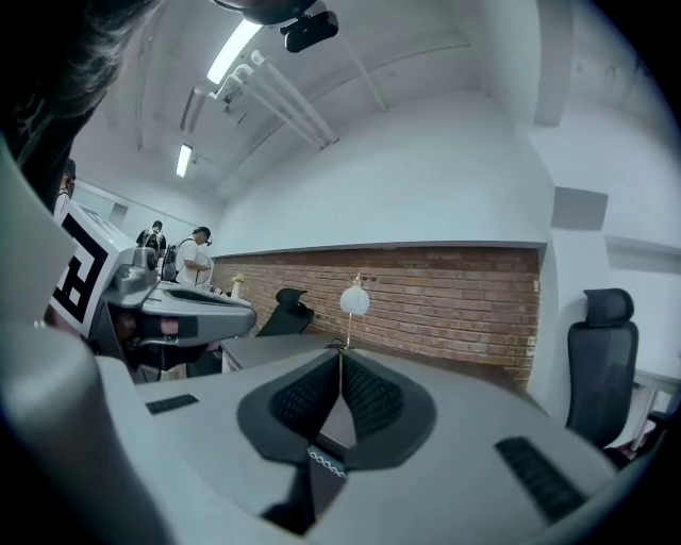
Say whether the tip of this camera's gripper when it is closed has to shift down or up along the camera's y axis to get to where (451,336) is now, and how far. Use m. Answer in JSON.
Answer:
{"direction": "down", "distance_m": 0.321}

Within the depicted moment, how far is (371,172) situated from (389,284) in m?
0.899

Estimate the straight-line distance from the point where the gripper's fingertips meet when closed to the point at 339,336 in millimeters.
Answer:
1034

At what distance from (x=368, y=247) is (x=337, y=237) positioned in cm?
25.6

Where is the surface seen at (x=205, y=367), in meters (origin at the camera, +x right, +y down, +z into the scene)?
(-0.784, 0.578, 0.691)

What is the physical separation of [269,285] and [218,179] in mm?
3307

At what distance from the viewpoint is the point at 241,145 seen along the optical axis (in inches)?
85.70

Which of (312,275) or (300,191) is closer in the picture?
(312,275)

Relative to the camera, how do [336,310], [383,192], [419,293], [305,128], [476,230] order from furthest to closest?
[305,128], [336,310], [383,192], [419,293], [476,230]

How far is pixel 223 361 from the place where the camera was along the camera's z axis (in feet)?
1.827

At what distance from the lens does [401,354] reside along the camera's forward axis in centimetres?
79.0

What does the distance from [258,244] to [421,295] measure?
196.7 centimetres

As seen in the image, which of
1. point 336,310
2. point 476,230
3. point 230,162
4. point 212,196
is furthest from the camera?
point 212,196

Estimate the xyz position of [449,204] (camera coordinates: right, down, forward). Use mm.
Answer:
(645, -378, 790)

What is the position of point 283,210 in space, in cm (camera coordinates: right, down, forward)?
(-66.6, -71.3, 180.1)

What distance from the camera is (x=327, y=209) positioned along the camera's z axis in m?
1.369

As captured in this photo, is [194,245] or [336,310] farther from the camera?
[194,245]

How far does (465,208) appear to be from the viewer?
0.733 metres

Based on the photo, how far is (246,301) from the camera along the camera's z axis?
6.309 feet

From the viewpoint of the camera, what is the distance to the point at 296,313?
3.809 feet

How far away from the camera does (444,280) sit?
84.1cm

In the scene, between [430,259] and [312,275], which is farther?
[312,275]

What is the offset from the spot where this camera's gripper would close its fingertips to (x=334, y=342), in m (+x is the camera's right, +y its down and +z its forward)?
(-0.020, 0.385, 0.809)

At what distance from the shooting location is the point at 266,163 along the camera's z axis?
252.4 centimetres

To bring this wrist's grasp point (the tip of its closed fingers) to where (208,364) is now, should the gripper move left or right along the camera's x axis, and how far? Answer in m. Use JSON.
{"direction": "left", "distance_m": 0.792}

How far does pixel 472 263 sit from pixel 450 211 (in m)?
0.326

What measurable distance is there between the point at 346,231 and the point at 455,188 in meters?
0.790
